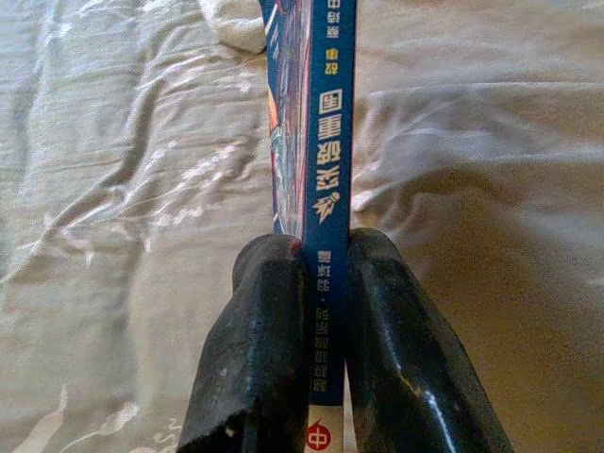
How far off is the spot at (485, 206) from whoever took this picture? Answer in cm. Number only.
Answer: 24.5
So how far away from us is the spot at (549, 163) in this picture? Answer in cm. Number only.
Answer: 24.7
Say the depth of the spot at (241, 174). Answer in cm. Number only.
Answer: 39.7
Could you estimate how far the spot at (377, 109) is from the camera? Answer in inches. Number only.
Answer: 11.9
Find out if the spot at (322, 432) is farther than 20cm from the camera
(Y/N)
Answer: N
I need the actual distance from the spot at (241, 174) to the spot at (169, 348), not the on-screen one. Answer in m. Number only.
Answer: 0.182
